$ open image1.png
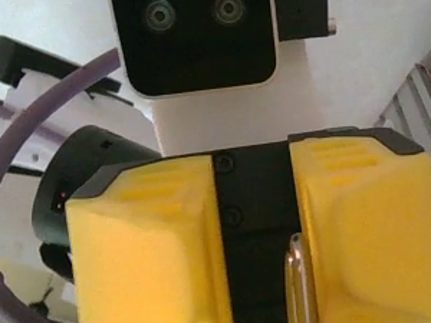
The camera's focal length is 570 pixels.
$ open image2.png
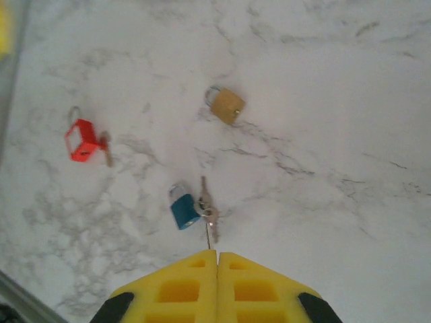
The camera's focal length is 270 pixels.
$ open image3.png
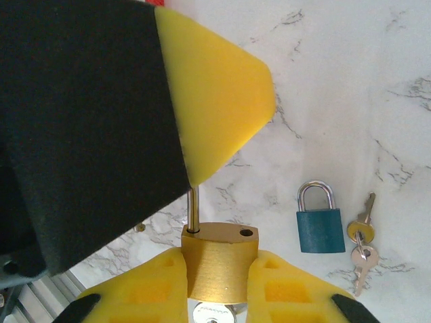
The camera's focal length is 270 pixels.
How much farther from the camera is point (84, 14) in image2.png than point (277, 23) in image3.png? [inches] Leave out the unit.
10.1

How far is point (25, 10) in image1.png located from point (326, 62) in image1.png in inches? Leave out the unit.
12.7

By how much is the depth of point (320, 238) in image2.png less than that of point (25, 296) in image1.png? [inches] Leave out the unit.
114.8

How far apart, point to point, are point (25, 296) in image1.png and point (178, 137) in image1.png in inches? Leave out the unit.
124.6

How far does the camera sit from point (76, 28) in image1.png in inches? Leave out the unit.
25.5

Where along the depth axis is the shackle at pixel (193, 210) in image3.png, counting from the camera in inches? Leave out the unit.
3.5

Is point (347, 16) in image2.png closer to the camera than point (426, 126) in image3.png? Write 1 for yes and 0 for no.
0

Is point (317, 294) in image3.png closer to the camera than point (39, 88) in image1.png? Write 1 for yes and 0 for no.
1

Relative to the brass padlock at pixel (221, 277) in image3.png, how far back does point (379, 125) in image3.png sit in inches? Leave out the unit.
2.7

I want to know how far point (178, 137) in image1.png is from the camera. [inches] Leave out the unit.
6.8

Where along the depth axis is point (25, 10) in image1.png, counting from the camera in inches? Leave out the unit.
25.3

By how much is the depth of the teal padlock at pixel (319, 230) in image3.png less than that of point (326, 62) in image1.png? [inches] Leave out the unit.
19.4

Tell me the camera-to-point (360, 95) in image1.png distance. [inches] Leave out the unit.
26.2

